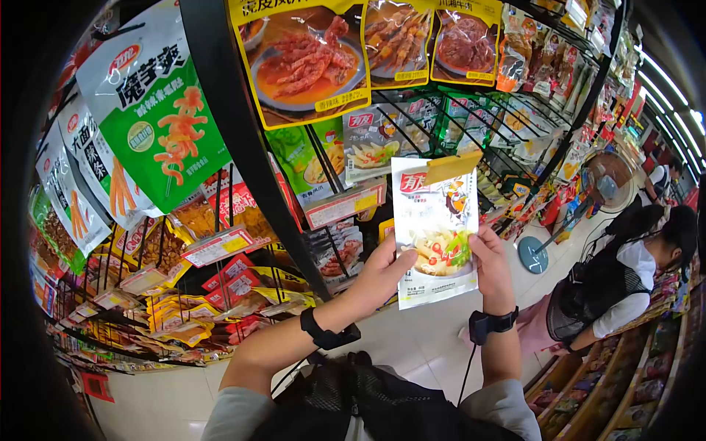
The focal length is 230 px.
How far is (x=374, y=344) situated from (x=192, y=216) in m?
1.331

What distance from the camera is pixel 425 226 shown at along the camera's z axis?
0.325 metres

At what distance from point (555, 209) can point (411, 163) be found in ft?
8.165

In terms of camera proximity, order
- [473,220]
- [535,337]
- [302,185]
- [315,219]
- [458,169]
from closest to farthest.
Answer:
[315,219]
[458,169]
[473,220]
[302,185]
[535,337]

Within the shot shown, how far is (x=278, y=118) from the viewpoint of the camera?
0.918 feet

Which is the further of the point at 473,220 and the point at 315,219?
the point at 473,220

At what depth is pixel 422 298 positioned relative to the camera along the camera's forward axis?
0.336m

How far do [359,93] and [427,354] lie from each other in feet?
5.177

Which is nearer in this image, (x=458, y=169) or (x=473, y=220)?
(x=458, y=169)

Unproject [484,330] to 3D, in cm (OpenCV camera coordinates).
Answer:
(20.9, 19.9, 34.5)

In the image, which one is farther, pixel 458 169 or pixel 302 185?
pixel 302 185

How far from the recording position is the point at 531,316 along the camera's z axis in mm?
976

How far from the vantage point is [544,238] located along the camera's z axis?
1.907 m

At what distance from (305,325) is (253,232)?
0.271 metres

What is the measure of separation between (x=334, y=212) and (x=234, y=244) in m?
0.126

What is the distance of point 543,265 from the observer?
72.67 inches

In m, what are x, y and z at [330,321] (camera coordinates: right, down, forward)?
(-0.058, 0.142, 0.299)

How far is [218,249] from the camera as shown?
0.721 feet

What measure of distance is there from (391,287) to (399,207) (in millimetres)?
113

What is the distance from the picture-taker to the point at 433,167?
0.913ft

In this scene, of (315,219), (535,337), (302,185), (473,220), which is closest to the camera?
(315,219)

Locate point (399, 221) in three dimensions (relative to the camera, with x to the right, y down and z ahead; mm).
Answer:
(40, -1, 322)

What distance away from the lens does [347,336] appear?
342 mm
